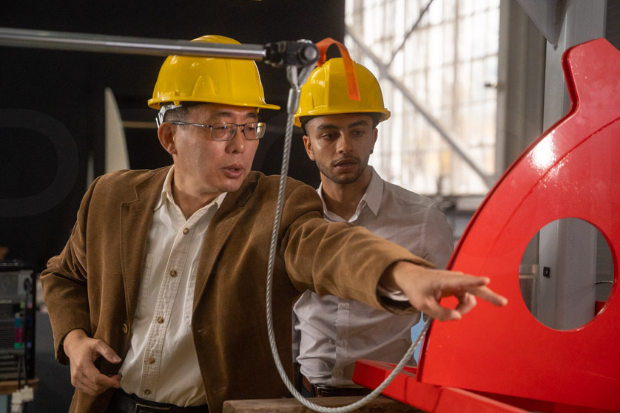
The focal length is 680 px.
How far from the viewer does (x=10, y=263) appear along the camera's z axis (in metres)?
2.58

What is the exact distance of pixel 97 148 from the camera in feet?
5.08

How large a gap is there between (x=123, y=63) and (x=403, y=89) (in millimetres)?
647

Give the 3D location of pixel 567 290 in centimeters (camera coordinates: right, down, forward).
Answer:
(67, 22, 175)

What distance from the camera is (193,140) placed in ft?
4.81

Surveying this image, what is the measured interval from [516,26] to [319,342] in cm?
97

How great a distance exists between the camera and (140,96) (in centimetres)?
153

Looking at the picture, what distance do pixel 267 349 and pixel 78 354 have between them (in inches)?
16.6

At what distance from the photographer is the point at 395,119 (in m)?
1.57

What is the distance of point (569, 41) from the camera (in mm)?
1731

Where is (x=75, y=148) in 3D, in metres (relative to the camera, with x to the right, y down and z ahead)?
(-0.52, -0.13, 1.53)

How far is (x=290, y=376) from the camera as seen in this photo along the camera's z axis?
152 centimetres

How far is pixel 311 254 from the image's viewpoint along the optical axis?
134cm

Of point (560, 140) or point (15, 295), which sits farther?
point (15, 295)

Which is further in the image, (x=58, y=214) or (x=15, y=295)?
(x=15, y=295)

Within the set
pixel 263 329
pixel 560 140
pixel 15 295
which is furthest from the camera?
pixel 15 295

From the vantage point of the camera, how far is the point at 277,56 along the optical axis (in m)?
1.14

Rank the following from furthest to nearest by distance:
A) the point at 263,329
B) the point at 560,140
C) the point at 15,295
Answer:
the point at 15,295 > the point at 263,329 > the point at 560,140

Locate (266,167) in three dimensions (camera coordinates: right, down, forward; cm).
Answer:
(-10, -9, 156)

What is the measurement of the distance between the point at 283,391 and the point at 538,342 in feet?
1.88

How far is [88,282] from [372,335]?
26.1 inches

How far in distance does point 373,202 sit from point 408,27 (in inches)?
17.9

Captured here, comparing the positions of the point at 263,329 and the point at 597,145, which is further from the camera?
the point at 263,329
